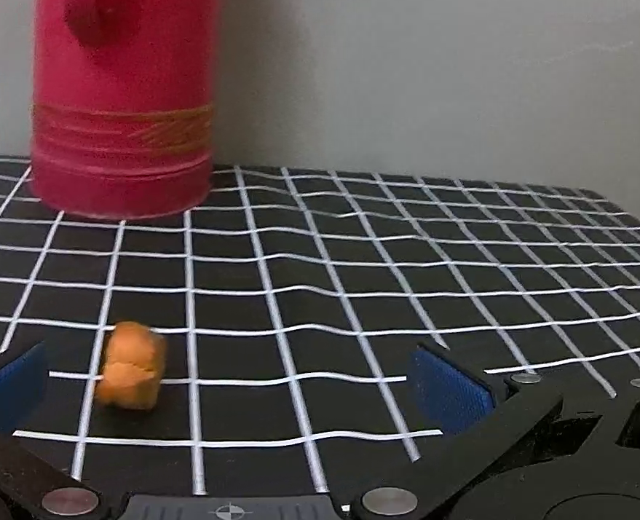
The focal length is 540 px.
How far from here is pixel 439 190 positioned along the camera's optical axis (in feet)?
1.75

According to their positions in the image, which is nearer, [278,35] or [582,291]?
[582,291]

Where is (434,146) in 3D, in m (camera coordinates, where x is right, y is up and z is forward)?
(0.125, 0.119, 0.567)

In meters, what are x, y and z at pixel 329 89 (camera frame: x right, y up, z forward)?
(0.012, 0.165, 0.510)

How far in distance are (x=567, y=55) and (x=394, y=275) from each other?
399 millimetres

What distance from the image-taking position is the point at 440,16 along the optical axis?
50.4cm

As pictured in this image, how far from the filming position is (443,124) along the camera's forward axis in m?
0.56

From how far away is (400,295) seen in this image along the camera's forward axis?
34.2cm

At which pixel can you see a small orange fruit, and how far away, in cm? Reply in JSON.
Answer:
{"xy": [132, 373], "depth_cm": 20.1}

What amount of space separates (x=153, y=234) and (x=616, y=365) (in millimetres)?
317

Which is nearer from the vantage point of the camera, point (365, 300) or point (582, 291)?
point (365, 300)

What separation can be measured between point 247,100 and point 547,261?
1.012 feet

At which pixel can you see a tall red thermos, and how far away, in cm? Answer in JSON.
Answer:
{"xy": [136, 17], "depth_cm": 30.3}

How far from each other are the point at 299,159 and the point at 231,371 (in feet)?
1.06

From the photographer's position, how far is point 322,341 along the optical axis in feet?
0.93

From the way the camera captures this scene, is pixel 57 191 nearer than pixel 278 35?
Yes

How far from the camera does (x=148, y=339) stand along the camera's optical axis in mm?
212

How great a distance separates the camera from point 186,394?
0.23 m

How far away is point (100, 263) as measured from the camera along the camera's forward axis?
0.31 metres
